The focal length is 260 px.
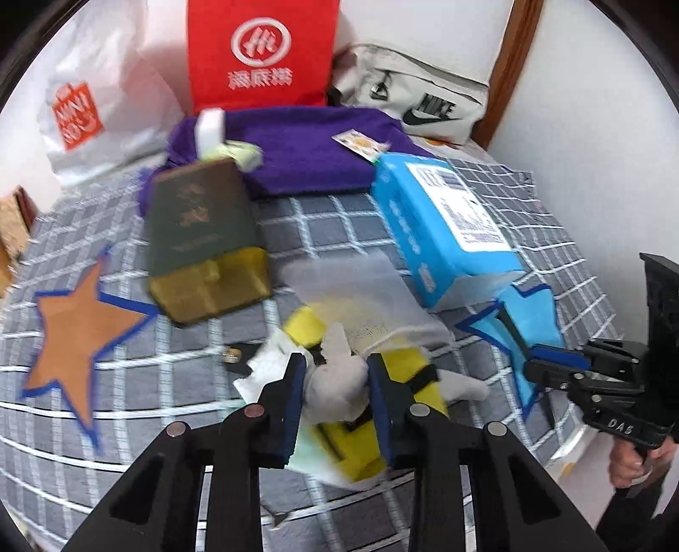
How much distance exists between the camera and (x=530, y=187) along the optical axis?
0.43 meters

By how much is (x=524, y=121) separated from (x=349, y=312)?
73.7cm

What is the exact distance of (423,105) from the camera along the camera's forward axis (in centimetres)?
36.6

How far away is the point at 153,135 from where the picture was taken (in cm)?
26.3

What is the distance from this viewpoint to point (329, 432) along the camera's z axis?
0.12 meters

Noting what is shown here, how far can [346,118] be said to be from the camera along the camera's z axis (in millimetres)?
369

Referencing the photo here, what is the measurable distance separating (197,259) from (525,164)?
76.4cm

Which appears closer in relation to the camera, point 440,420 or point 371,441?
point 440,420

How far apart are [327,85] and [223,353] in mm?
428

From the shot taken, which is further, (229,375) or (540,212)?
(540,212)

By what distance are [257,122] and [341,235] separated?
269mm

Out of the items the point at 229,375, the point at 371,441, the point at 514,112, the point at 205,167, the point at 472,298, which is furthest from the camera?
the point at 514,112

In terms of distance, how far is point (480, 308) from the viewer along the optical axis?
0.22 m

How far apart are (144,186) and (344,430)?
0.28m

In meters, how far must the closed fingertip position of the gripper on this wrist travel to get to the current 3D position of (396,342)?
0.04

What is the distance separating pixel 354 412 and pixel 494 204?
380 mm

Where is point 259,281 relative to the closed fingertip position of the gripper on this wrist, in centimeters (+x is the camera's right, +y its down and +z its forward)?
(-5.1, -4.4, 4.0)

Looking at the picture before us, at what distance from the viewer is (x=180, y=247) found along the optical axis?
13.2 centimetres

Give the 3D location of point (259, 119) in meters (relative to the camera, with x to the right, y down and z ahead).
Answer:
(-0.120, -0.277, 0.333)

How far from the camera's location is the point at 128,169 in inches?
10.38

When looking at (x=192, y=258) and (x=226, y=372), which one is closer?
(x=192, y=258)

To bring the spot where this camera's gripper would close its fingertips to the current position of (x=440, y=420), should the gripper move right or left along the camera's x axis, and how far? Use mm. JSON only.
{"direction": "right", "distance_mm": 34}

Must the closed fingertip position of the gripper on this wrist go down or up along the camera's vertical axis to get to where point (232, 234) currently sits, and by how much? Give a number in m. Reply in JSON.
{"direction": "up", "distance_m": 0.070}

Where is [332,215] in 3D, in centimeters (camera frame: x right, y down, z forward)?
(-0.3, -7.9, 25.3)

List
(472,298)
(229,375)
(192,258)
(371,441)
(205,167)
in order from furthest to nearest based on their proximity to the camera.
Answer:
1. (472,298)
2. (205,167)
3. (229,375)
4. (192,258)
5. (371,441)

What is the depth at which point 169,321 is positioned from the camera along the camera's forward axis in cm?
16.7

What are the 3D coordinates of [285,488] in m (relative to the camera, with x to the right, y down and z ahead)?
(-0.030, 0.117, 0.124)
